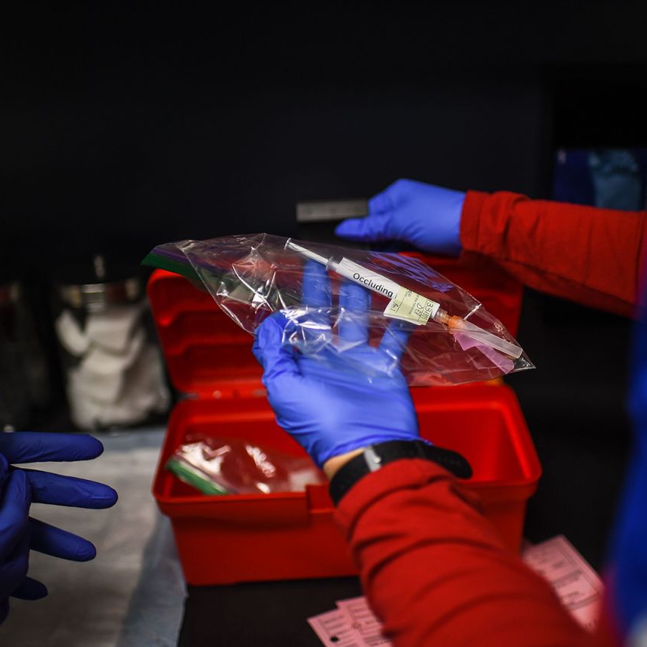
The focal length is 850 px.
Let's figure out how wide the red plastic box is.
[A] 32.8 cm
[B] 61.0 cm
A
Exceeds 20 cm in width: the blue nitrile glove seen at column 336, row 377?
[A] Yes
[B] No
B
How far is it from the red box lid seen at column 228, row 347 over to the red plastic box seen at column 252, row 419?
[A] 1.7 cm
[B] 7.1 cm
[C] 3.5 cm
[D] 0.8 cm
B
What's the distance from my viewpoint to the plastic wrapper seen at column 336, row 310?
[A] 29.9 cm
[B] 65.1 cm
B
